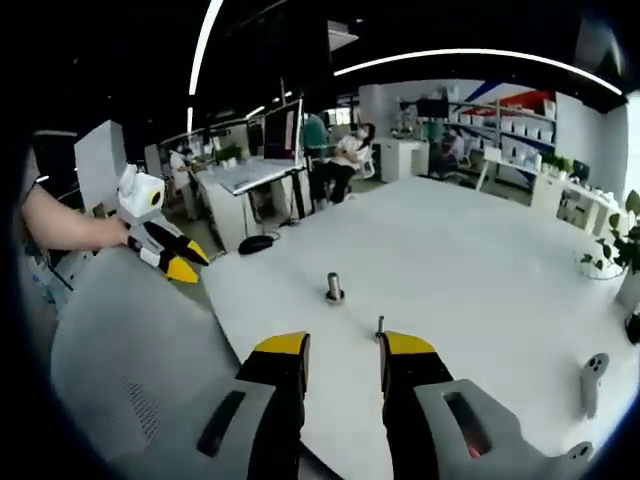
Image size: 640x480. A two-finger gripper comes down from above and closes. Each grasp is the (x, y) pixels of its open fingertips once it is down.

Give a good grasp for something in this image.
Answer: [[320, 291], [348, 284]]

